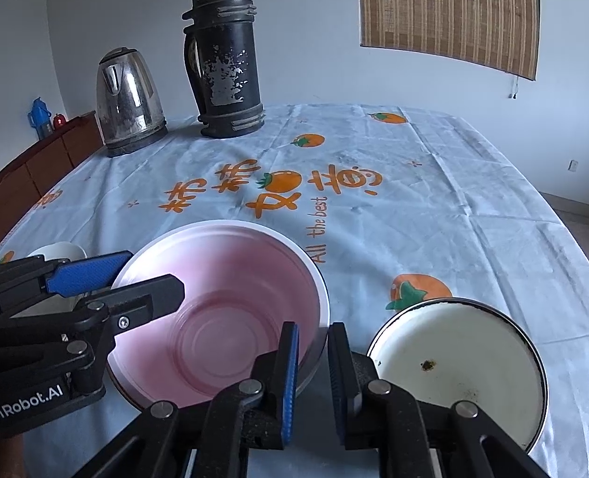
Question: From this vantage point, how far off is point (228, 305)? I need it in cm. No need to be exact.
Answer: I'd say 18 cm.

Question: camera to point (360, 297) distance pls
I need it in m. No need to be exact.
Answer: 0.21 m.

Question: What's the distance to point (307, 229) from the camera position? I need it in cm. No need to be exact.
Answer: 28 cm, roughly.

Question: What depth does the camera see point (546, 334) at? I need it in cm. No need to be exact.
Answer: Approximately 16 cm.

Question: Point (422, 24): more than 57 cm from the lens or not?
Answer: yep

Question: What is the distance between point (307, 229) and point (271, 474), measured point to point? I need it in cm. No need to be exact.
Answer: I'd say 21 cm.

